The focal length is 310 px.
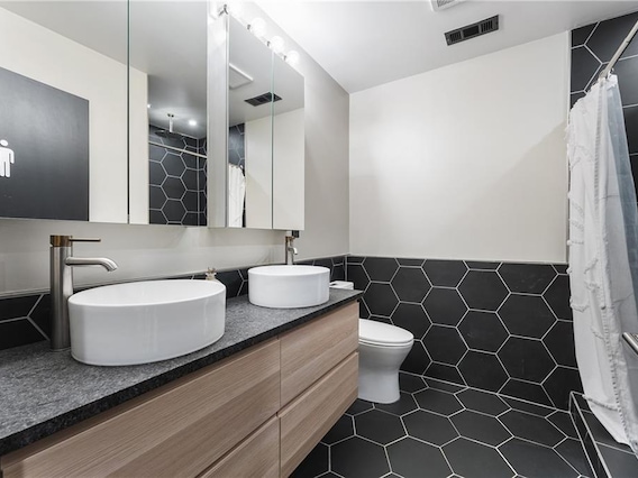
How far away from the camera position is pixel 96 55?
1046mm

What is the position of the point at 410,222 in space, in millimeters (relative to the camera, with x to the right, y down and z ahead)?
(732, -130, 2437)

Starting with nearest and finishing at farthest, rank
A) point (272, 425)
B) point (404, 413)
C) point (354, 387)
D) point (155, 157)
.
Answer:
point (272, 425) → point (155, 157) → point (354, 387) → point (404, 413)

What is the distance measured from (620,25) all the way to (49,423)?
303 centimetres

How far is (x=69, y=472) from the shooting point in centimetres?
57

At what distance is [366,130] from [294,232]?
49.0 inches

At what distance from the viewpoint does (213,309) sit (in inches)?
35.1

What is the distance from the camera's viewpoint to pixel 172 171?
131 cm

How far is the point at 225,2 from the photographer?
5.01 ft

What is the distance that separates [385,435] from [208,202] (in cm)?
157

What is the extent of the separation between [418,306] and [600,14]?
2.13m

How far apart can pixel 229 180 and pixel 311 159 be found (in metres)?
0.81

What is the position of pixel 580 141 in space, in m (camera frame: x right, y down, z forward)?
(1.34, -0.50, 1.55)

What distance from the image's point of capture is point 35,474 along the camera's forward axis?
52 cm

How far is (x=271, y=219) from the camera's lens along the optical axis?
1.82m

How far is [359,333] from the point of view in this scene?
78.0 inches

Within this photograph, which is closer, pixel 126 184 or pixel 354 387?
pixel 126 184

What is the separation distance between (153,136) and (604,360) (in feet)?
7.17

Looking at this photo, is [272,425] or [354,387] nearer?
[272,425]

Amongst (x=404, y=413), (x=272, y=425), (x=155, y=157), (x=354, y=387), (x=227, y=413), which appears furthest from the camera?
(x=404, y=413)

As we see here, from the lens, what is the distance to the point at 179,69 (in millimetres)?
1325

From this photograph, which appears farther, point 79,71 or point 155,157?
point 155,157

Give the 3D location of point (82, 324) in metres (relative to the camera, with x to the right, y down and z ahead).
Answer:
(-0.56, 0.21, 0.74)
